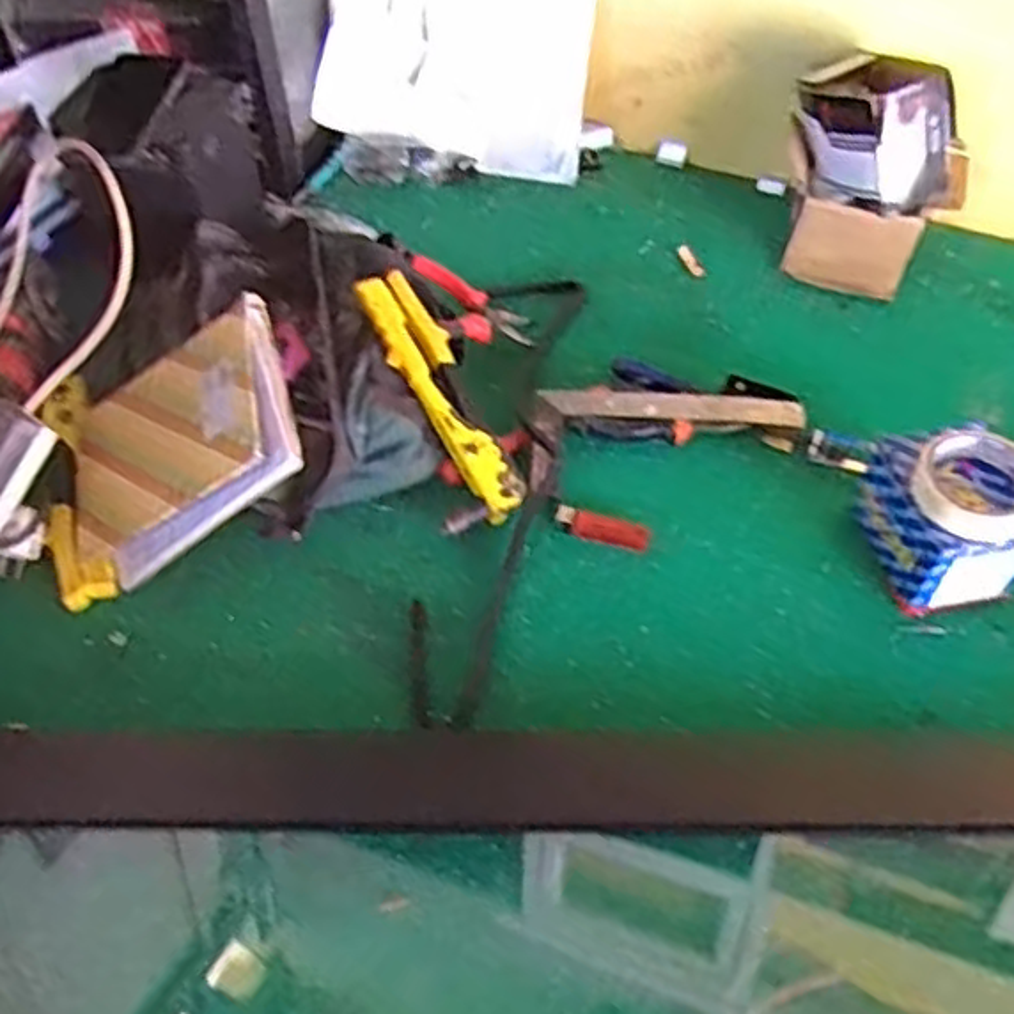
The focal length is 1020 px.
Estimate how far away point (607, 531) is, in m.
0.861
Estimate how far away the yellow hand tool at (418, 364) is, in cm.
88.4
